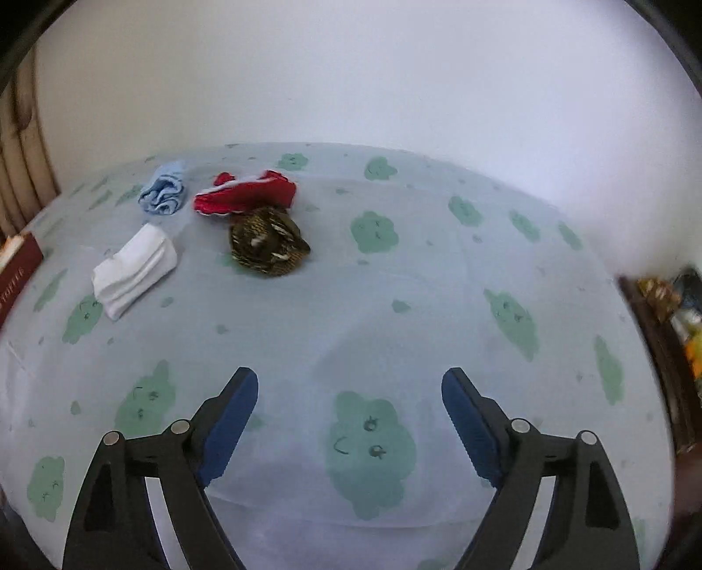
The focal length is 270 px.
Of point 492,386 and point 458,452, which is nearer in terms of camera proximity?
point 458,452

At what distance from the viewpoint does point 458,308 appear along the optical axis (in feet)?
0.630

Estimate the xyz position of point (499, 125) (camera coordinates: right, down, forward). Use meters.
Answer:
(0.234, -0.271, 0.311)

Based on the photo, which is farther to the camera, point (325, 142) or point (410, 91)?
point (325, 142)

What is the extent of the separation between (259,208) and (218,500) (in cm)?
21.8

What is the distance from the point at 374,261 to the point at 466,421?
156 mm

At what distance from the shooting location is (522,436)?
0.062 meters

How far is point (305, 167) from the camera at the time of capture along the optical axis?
1.102ft

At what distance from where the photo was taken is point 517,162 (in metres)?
0.348

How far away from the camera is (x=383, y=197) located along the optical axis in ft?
0.962

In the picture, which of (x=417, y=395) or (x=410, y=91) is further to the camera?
(x=410, y=91)

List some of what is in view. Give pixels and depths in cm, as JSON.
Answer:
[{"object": "table", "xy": [438, 316], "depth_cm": 18.5}, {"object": "rolled blue cloth", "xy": [163, 194], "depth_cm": 24.4}, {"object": "folded white cloth", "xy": [133, 270], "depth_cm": 16.5}]

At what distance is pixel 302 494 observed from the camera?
0.343 feet

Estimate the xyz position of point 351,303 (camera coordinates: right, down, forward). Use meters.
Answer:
(0.001, 0.003, 0.187)

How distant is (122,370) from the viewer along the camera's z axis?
0.431ft

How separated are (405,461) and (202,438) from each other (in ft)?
0.330

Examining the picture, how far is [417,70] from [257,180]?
0.294 metres

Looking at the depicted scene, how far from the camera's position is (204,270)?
0.199 meters
